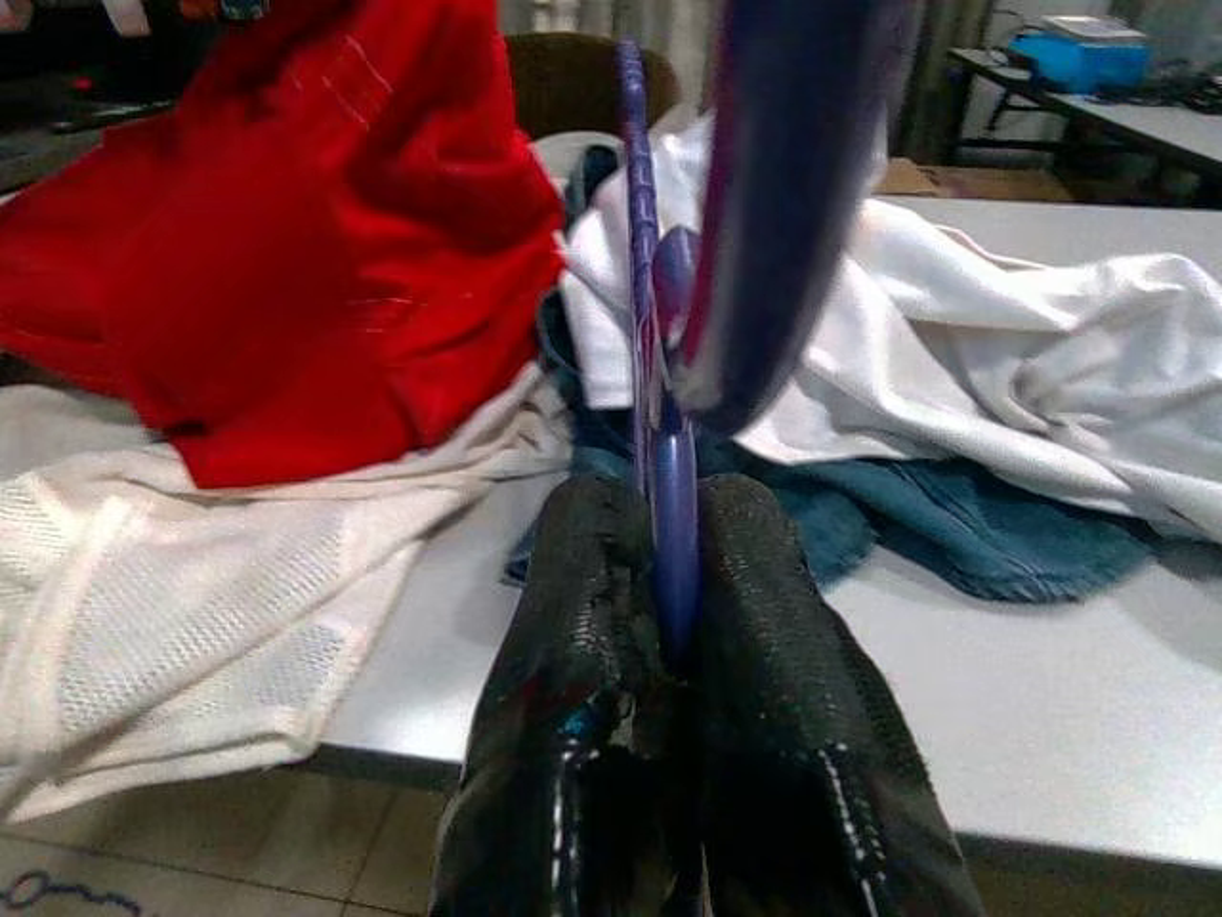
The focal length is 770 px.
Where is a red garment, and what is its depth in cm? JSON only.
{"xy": [302, 262], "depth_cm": 29.6}
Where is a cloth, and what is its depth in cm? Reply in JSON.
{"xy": [188, 629], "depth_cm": 24.1}
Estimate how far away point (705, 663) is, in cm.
6.7
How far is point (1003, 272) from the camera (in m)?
0.346
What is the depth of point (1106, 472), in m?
0.314
